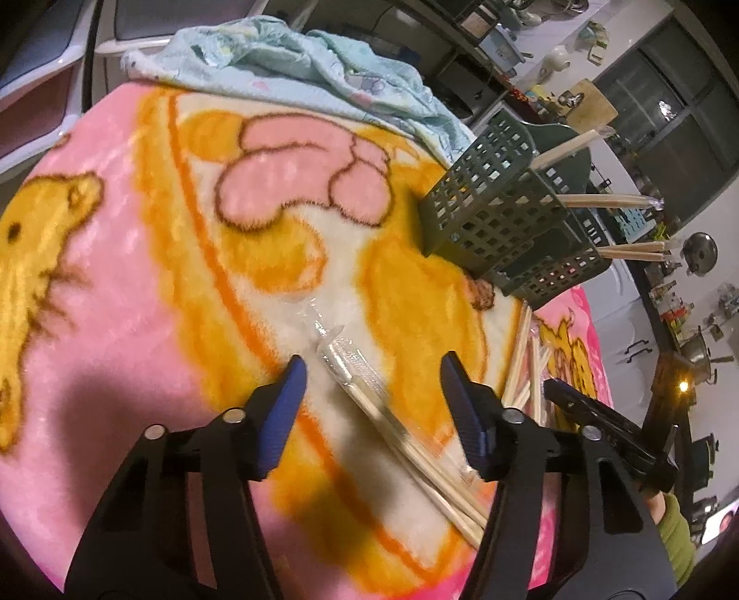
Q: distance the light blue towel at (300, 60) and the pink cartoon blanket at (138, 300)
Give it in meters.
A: Approx. 0.291 m
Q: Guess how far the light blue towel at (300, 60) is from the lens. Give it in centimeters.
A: Approx. 22.7 cm
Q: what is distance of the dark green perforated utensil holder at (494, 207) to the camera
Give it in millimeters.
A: Approx. 179 mm
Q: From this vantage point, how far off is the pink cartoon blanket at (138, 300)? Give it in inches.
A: Approx. 3.8 in
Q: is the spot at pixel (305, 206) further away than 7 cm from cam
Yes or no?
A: Yes
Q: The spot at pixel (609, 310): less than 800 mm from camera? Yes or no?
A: No
